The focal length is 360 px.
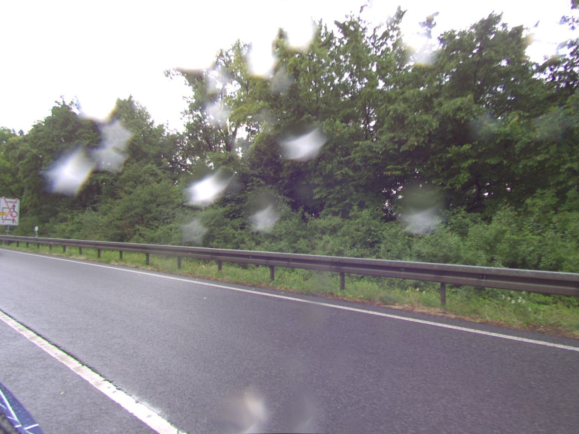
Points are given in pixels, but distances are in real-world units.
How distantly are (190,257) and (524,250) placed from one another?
27.3 feet

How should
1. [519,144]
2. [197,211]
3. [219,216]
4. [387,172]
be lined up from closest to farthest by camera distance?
[519,144], [387,172], [219,216], [197,211]

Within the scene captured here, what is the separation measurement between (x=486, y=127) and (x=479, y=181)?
7.90 ft

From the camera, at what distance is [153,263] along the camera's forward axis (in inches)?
504

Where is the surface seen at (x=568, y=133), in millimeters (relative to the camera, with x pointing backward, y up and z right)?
(-8357, 1873, 6449)

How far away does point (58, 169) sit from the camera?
2387cm

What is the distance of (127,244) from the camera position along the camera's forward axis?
52.3 feet

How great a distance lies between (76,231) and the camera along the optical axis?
23.4m

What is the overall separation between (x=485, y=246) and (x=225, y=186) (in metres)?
9.92

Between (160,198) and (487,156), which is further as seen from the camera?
(160,198)

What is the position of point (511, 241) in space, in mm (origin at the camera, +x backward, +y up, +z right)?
(-6829, -445, 4192)

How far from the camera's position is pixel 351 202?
11.8 m

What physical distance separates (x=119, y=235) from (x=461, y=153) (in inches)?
613

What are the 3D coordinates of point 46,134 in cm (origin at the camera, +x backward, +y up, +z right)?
(-2517, 563, -1698)

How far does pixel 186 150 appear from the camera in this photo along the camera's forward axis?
31047 millimetres

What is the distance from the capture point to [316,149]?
1268 cm

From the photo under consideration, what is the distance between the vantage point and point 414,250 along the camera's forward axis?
28.3 feet

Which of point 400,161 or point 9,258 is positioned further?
point 9,258

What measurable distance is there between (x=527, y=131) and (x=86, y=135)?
82.3ft

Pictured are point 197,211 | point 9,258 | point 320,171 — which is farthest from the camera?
point 9,258

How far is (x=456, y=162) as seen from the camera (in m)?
9.81

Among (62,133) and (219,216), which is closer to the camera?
(219,216)

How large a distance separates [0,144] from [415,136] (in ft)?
132
